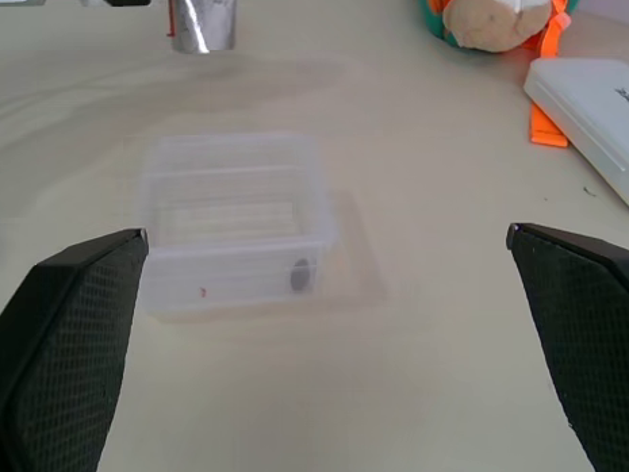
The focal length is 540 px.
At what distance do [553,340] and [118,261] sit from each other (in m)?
0.072

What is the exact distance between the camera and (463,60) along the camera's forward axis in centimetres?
51.7

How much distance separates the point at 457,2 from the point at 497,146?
155mm

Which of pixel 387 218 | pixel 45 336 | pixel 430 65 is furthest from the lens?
pixel 430 65

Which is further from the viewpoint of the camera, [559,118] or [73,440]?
[559,118]

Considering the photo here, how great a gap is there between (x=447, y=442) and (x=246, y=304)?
0.112 meters

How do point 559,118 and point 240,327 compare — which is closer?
point 240,327

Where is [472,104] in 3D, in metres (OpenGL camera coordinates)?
(0.133, 0.112, -0.454)

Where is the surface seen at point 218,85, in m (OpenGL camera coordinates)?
(-0.084, 0.131, -0.458)

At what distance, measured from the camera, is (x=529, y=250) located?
99 mm

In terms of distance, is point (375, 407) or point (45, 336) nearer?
point (45, 336)

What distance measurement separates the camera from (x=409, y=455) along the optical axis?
0.221 meters

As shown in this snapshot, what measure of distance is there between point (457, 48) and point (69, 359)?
53.9 centimetres

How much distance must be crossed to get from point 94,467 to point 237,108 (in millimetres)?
384

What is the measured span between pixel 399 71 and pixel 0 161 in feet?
1.126

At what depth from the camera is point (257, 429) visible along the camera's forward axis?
22.6 centimetres

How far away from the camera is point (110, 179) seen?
1.154 feet

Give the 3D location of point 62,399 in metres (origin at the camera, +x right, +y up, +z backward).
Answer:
(-0.031, -0.020, -0.066)

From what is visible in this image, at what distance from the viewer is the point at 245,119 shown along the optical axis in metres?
0.419

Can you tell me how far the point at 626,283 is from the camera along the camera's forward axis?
0.240 ft

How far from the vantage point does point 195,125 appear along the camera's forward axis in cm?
41.0

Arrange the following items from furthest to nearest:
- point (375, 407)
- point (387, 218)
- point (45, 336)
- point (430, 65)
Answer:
point (430, 65), point (387, 218), point (375, 407), point (45, 336)

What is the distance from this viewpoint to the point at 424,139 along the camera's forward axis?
0.408 metres
